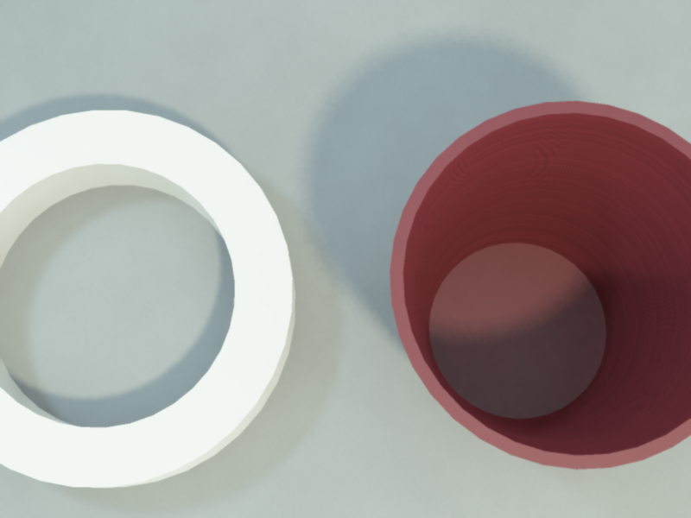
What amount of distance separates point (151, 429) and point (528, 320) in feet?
0.379

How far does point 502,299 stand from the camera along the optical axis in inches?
13.48

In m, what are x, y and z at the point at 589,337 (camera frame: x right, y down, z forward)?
(0.073, 0.023, 0.340)

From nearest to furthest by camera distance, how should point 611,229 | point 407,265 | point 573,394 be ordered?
point 407,265, point 611,229, point 573,394

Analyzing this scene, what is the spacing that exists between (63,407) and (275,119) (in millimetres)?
110

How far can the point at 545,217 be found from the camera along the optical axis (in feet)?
1.064

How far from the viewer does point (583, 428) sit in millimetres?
293

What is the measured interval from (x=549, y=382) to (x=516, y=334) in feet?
0.056

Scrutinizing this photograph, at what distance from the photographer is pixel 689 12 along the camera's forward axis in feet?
1.197

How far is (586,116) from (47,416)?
17.5 centimetres

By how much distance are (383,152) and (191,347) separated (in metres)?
0.085

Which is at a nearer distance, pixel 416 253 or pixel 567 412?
pixel 416 253

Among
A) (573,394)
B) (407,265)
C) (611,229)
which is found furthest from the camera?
(573,394)

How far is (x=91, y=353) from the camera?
13.49 inches

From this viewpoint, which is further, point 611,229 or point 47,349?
point 47,349

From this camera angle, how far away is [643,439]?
254mm

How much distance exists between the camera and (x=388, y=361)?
343 mm

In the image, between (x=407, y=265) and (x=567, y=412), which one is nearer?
(x=407, y=265)

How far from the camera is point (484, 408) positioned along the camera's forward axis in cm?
33.6

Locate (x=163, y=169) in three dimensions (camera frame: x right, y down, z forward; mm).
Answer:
(-53, -26, 329)

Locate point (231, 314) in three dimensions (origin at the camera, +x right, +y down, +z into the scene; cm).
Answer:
(-3.5, 1.7, 34.5)

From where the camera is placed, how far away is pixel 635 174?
0.283 meters

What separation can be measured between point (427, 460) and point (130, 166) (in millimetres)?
123
